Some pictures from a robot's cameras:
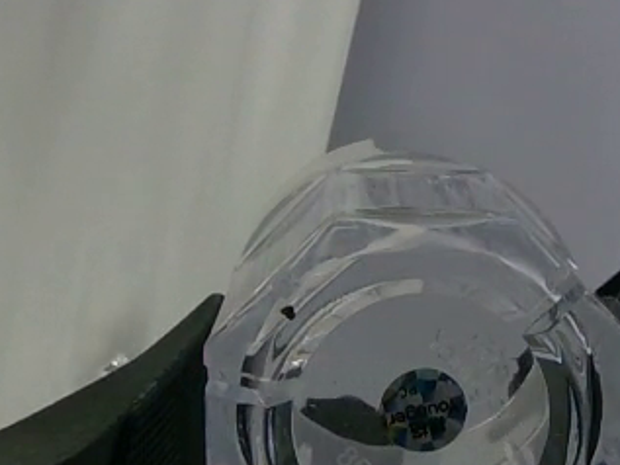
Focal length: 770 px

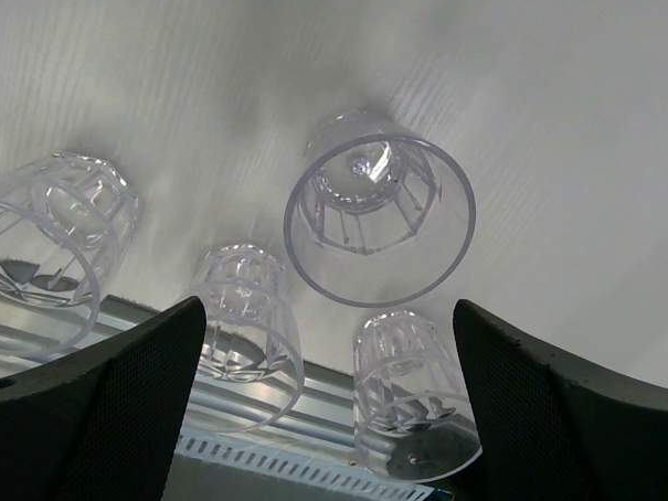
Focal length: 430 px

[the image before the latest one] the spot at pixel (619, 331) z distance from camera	10.5 centimetres
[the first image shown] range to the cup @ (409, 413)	10.9 centimetres
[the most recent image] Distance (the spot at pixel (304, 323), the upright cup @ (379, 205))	10.6 centimetres
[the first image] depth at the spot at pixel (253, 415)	11.1 centimetres
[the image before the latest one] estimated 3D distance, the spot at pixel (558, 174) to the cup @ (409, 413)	72.5 centimetres
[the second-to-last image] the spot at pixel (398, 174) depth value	11.9 centimetres
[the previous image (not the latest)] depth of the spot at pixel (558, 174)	78.5 centimetres
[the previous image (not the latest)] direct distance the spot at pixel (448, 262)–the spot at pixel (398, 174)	2.2 centimetres
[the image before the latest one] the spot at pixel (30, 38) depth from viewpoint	28.9 centimetres
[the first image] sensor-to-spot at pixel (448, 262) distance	10.2 centimetres
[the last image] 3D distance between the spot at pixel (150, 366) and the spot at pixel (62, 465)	3.5 centimetres
